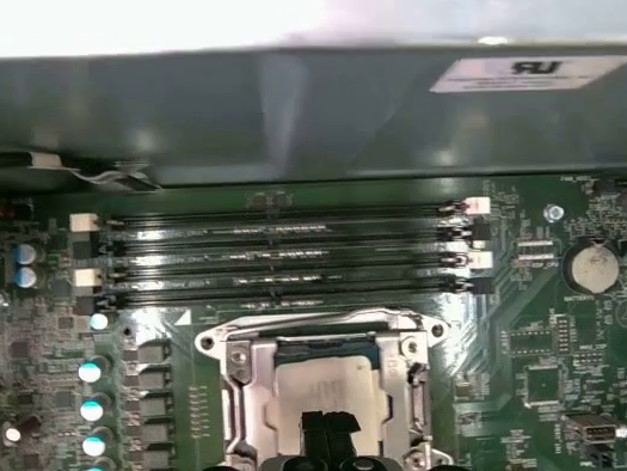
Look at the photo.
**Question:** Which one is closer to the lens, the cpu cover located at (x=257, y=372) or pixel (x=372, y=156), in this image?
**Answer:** I'd say pixel (x=372, y=156).

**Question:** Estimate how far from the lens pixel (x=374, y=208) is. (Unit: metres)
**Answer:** Its depth is about 0.194 m.

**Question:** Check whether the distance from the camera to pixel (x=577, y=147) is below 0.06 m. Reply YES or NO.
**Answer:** NO

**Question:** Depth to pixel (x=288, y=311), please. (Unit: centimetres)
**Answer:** Roughly 19.1 cm.

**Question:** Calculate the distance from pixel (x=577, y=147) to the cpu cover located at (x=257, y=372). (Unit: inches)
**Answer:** Close to 5.5 in.

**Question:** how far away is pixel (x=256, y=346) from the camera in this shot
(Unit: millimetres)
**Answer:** I'd say 183 mm.

